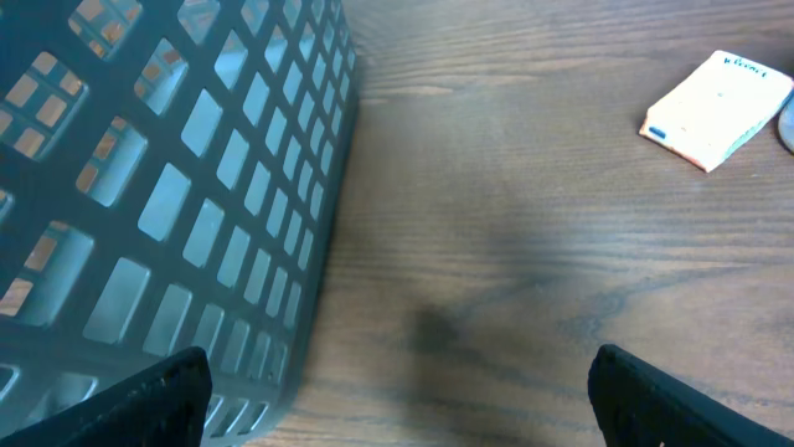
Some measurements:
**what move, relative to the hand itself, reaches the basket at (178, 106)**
left: 75 millimetres, up: 48 millimetres and forward: 70 millimetres

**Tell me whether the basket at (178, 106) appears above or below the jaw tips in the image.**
above

